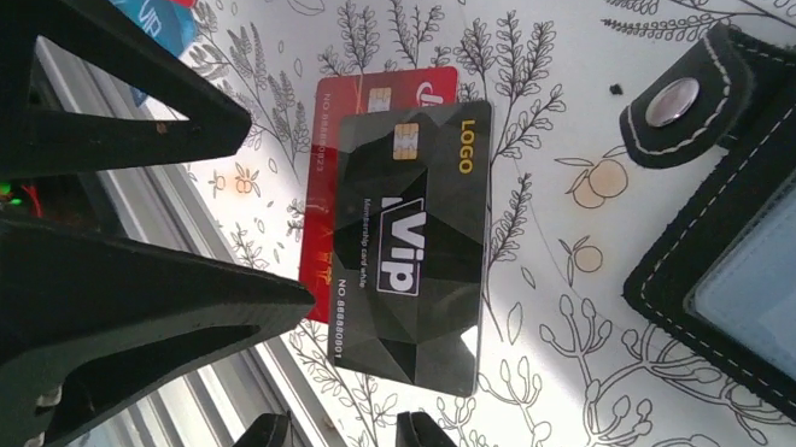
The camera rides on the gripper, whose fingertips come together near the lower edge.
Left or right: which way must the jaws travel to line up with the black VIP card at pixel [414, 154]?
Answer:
right
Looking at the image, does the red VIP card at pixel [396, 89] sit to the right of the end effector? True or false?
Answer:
true
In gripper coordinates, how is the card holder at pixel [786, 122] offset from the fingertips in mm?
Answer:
right 87, up 52, forward 36
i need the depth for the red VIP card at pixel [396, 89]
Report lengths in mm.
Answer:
164
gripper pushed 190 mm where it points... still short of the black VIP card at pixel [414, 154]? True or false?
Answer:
false
